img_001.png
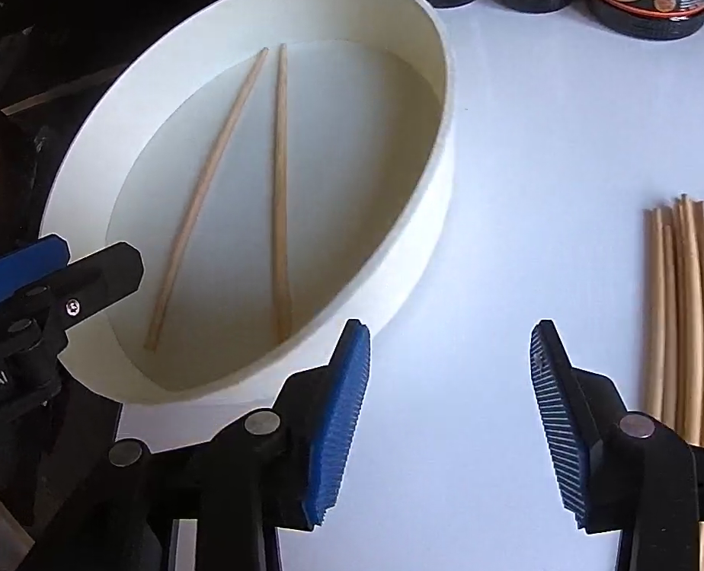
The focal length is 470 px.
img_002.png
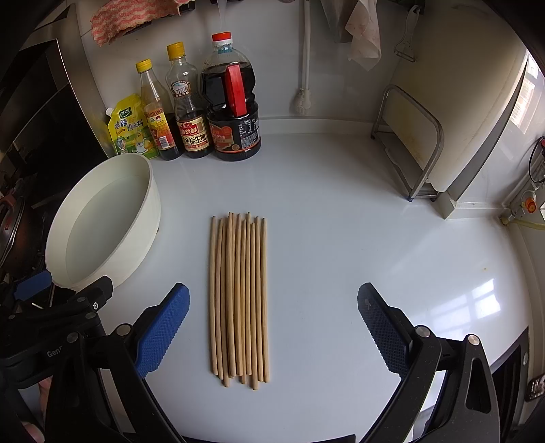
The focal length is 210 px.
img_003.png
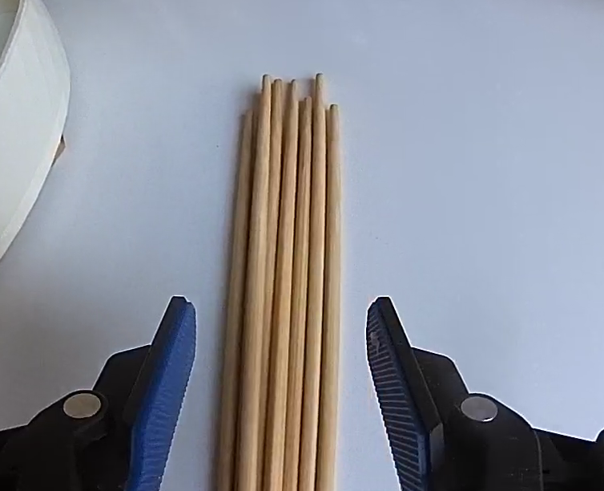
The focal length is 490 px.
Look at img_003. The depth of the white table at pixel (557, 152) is 8.0 inches.
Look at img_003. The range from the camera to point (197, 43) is 11.0 inches.
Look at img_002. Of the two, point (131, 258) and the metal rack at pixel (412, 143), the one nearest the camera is point (131, 258).
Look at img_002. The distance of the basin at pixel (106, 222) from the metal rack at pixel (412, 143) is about 24.2 inches.
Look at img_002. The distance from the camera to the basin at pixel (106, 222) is 12.3 inches.
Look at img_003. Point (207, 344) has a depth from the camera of 8.4 inches.
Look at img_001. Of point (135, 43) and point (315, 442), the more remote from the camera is point (135, 43).
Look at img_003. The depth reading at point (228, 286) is 8.6 inches.
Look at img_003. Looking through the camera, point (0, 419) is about 8.7 inches away.
